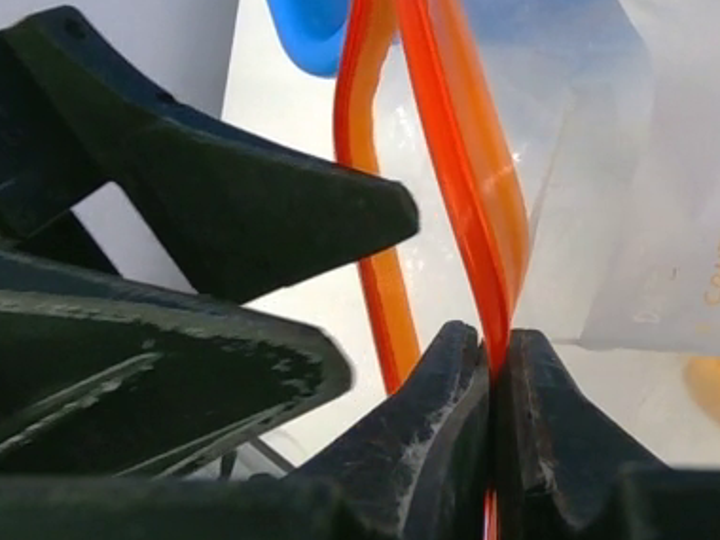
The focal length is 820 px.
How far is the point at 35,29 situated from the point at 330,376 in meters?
0.137

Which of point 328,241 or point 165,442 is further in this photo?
point 328,241

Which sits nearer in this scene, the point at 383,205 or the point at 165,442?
the point at 165,442

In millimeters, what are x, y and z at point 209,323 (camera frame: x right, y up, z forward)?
(-27, -10, 163)

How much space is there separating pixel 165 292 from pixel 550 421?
0.095 m

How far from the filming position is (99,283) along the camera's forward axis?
167 millimetres

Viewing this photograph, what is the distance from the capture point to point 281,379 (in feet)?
0.541

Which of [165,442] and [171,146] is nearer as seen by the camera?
[165,442]

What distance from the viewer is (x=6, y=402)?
179mm

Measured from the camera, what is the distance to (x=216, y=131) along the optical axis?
0.774 feet

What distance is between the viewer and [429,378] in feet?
0.375

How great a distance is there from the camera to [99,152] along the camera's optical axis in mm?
245

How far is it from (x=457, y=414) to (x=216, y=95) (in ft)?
2.191

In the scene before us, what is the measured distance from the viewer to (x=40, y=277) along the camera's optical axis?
0.167 metres

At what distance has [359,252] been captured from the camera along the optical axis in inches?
9.30

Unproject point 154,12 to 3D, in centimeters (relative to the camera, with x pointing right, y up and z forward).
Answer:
(-16.0, 20.6, 68.1)

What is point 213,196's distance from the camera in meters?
0.240

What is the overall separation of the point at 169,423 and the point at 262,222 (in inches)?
3.17

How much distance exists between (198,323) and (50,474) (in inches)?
1.90

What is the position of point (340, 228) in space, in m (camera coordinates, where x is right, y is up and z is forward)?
(-0.005, 0.012, 0.235)

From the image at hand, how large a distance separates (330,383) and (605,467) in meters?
0.089
